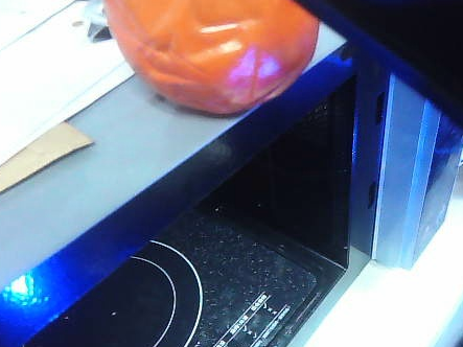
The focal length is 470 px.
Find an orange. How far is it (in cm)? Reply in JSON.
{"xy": [211, 27], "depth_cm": 15.1}
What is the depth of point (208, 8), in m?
0.15
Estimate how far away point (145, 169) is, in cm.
17.3
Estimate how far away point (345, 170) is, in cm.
33.7
